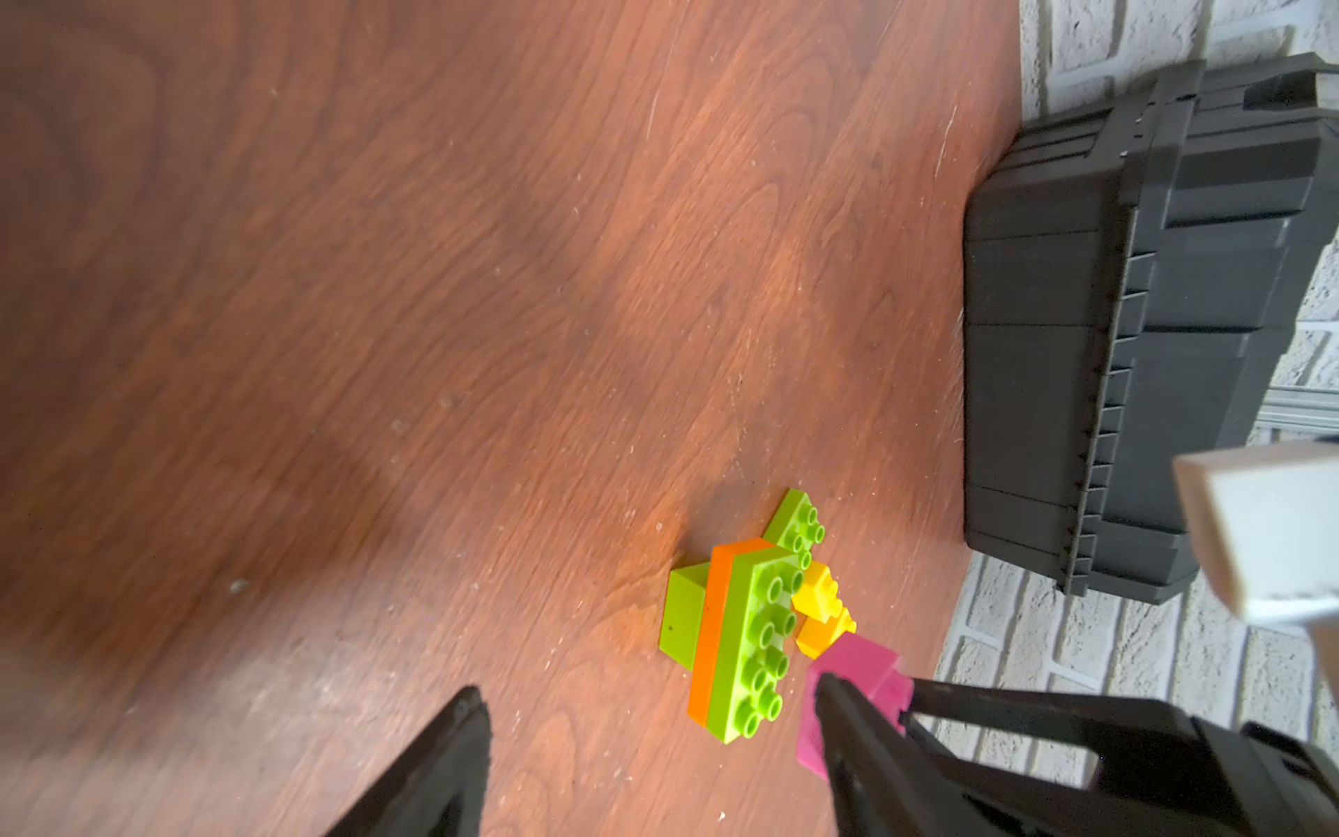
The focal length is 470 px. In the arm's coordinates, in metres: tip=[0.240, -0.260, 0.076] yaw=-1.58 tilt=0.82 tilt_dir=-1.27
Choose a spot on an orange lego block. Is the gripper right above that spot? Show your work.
Orange lego block: at (722, 556)
Where the gripper would land: (504, 576)
Error right in the picture ≈ 0.070 m
Error up in the picture ≈ -0.010 m (measured parallel to the ground, though from here the point appears above the landing spot)
Picture right, in the arm's axes = (cos(yaw), sin(yaw)) = (cos(-1.58), sin(-1.58)) = (-0.009, -1.000)
Picture up, in the arm's axes = (-sin(yaw), cos(yaw)) = (1.000, -0.009)
Move = error right × picture right + error up × picture up = 0.070 × (-0.009, -1.000) + (-0.010) × (1.000, -0.009) = (-0.011, -0.070) m
New position = tip + move = (0.240, -0.260) + (-0.011, -0.070) = (0.229, -0.330) m
Distance to move = √((-0.011)² + (-0.070)²) = 0.071 m
Lined up (within 0.02 m)? 0.071 ≥ 0.02, so no
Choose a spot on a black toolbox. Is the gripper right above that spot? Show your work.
Black toolbox: at (1155, 210)
Where the gripper would land: (504, 576)
Error right in the picture ≈ 0.374 m
Error up in the picture ≈ 0.123 m
Picture right, in the arm's axes = (cos(yaw), sin(yaw)) = (cos(-1.58), sin(-1.58)) = (-0.009, -1.000)
Picture up, in the arm's axes = (-sin(yaw), cos(yaw)) = (1.000, -0.009)
Move = error right × picture right + error up × picture up = 0.374 × (-0.009, -1.000) + 0.123 × (1.000, -0.009) = (0.120, -0.375) m
New position = tip + move = (0.240, -0.260) + (0.120, -0.375) = (0.360, -0.635) m
Distance to move = √(0.120² + (-0.375)²) = 0.394 m
Lined up (within 0.02 m)? 0.394 ≥ 0.02, so no
